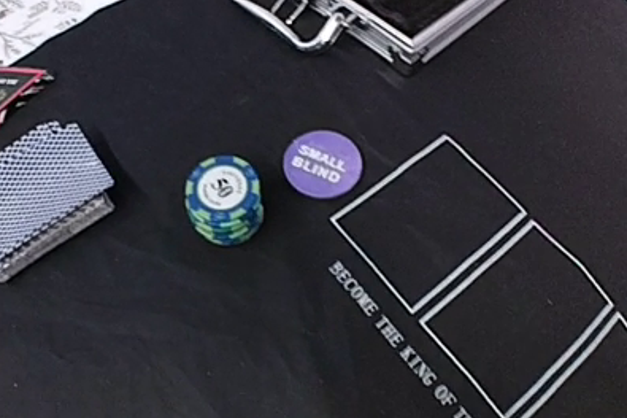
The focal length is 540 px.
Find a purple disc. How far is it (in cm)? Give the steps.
Location: (319, 158)
Edge pixels: (283, 164), (361, 164)
Span in pixels = 361 - 283 = 78 px
Actual span ≈ 4.7 cm
Distance from the camera = focal length · actual span / span in pixels = 540 · 4.7 / 78 = 32.5 cm
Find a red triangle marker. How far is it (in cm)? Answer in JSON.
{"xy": [10, 86], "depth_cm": 37.1}
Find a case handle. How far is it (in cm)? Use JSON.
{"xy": [338, 21], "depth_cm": 35.1}
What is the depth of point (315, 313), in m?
0.28
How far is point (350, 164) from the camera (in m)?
0.32
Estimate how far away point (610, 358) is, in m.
0.25
